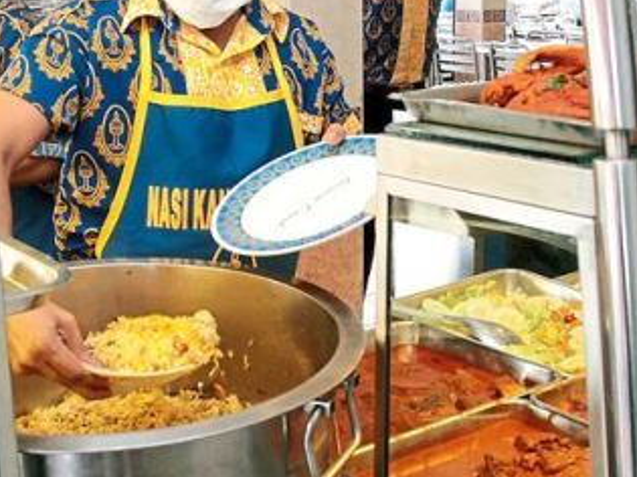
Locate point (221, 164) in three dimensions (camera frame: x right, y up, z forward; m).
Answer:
(-0.21, 0.16, 2.40)

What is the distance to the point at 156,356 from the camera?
163cm

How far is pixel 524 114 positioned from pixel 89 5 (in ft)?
4.32

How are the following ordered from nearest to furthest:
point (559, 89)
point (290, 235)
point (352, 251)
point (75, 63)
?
point (559, 89) < point (290, 235) < point (75, 63) < point (352, 251)

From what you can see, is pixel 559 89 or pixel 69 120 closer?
pixel 559 89

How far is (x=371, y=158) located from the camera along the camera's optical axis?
1.91m

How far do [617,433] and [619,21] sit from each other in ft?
1.48

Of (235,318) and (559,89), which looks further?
(235,318)

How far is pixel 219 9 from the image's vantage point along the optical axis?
2.37 meters

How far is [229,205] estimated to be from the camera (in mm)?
1847

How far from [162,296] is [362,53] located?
4.17 metres

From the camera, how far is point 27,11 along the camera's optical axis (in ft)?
11.7

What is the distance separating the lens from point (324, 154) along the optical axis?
1.93m

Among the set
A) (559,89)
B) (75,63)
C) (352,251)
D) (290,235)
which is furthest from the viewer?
(352,251)

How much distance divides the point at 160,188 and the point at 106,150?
0.46 feet

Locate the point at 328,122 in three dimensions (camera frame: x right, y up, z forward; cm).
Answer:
(2, 27, 258)

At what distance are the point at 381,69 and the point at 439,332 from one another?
4500 millimetres

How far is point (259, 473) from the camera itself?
1.27m

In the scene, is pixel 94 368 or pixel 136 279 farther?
pixel 136 279

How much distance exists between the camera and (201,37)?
2.41m

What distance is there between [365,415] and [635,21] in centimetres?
81

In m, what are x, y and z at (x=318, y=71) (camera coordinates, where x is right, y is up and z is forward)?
(0.00, 0.38, 2.56)

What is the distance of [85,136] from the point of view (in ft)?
7.74
